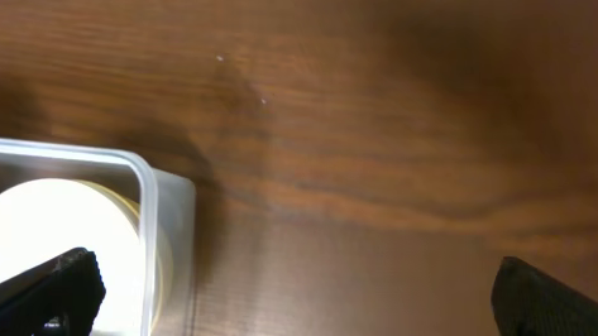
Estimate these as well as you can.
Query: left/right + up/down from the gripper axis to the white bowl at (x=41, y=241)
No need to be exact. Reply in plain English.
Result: It's 0.14 m left and 0.08 m down in the gripper's frame.
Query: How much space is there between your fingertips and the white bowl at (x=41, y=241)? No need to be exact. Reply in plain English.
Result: About 0.19 m straight-line.
